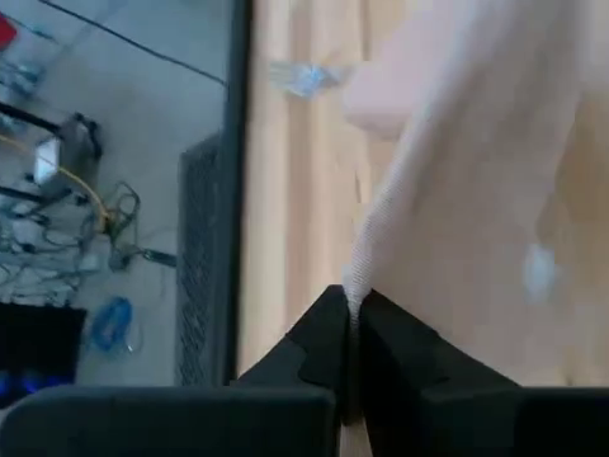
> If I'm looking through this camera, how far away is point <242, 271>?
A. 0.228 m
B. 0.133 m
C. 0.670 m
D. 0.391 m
D
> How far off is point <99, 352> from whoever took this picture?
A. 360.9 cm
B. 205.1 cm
B
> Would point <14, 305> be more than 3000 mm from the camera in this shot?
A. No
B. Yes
A
